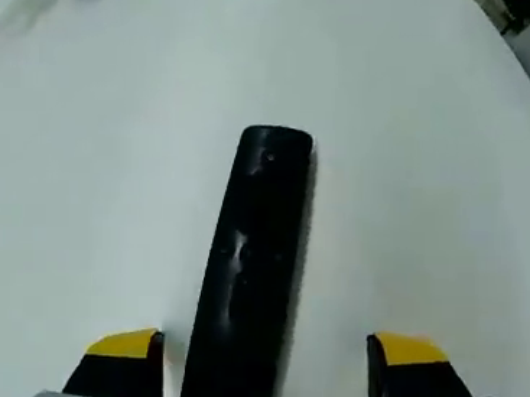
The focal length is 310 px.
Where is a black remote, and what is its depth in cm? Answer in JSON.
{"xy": [240, 326], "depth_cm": 11.6}
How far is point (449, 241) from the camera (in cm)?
14.0
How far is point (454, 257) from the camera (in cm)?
13.6
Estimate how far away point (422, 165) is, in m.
0.161
